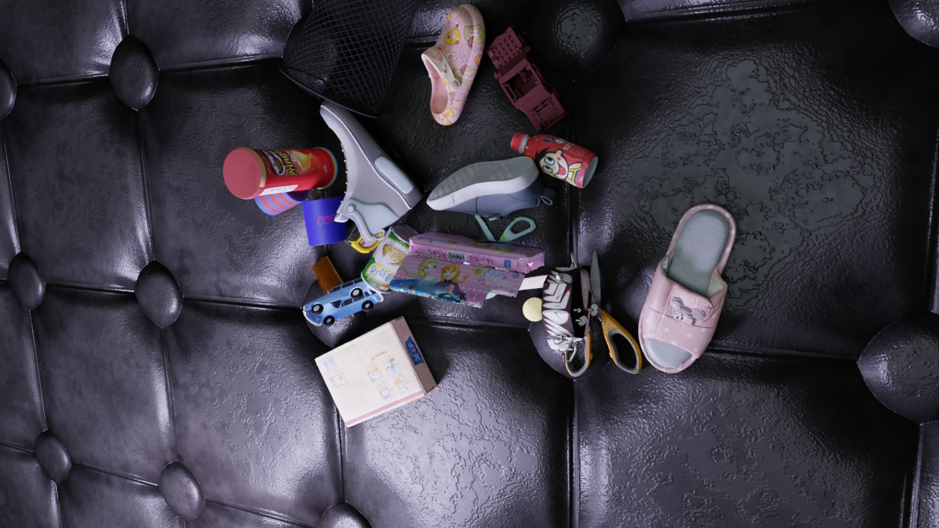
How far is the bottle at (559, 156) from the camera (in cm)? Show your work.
Edge pixels: (512, 137), (594, 172)
True span across the view ~ 14.3 cm
Apparent span = sqrt((594 - 512)**2 + (172 - 137)**2) = 89 px
Focal length ~ 670 px
Distance from the camera = focal length * true span / apparent span = 670 * 14.3 / 89 = 107.7 cm
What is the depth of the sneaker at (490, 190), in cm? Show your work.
Edge pixels: (429, 207), (551, 190)
True span across the view ~ 20.6 cm
Apparent span = sqrt((551 - 429)**2 + (207 - 190)**2) = 123 px
Distance from the camera = focal length * true span / apparent span = 670 * 20.6 / 123 = 112.2 cm
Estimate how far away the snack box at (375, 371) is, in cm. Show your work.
Edge pixels: (331, 395), (421, 351)
True span across the view ~ 19.4 cm
Apparent span = sqrt((421 - 331)**2 + (395 - 351)**2) = 100 px
Distance from the camera = focal length * true span / apparent span = 670 * 19.4 / 100 = 130.0 cm
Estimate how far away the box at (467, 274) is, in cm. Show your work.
Edge pixels: (409, 244), (543, 265)
True span across the view ~ 22.6 cm
Apparent span = sqrt((543 - 409)**2 + (265 - 244)**2) = 136 px
Distance from the camera = focal length * true span / apparent span = 670 * 22.6 / 136 = 111.3 cm
